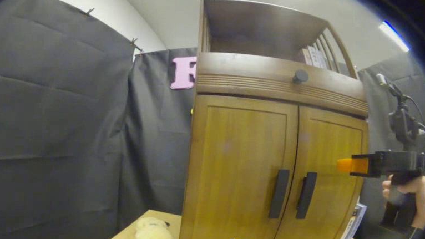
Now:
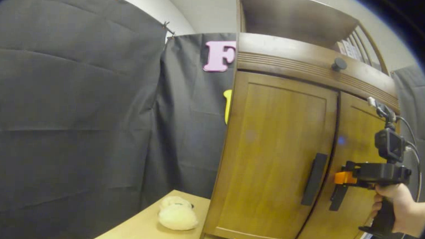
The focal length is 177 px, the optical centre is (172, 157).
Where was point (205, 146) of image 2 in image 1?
[176, 164]
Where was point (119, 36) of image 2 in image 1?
[87, 59]
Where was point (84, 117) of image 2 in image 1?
[55, 143]
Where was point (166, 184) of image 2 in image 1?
[141, 204]
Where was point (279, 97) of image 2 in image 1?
[238, 117]
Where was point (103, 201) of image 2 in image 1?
[81, 225]
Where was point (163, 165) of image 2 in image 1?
[137, 186]
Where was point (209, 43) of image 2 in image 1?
[176, 59]
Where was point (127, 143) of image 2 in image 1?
[99, 166]
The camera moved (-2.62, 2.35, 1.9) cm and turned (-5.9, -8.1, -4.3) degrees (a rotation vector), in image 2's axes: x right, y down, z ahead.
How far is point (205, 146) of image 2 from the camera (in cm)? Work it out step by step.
Match in image 1: (176, 164)
Lens distortion: small
With the camera's turn undone = (176, 164) rotated by (5.9, 8.1, 4.3) degrees = (201, 147)
Parallax in x = 201 − 205 = -4 px, too small to triangulate
Depth by eye ≈ 109.8 cm
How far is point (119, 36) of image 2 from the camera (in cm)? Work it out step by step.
Match in image 1: (87, 59)
Lens distortion: too large to triangulate
Depth by eye ≈ 74.0 cm
